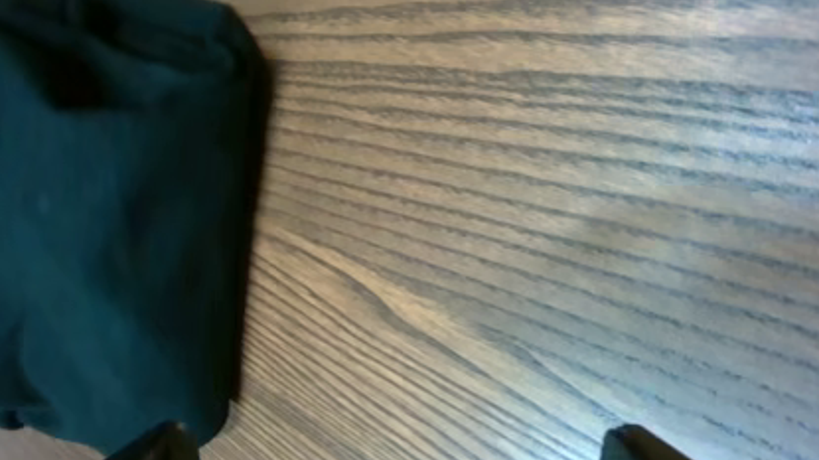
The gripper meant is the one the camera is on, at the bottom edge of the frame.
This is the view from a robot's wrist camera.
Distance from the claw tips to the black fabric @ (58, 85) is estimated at 0.22 meters.
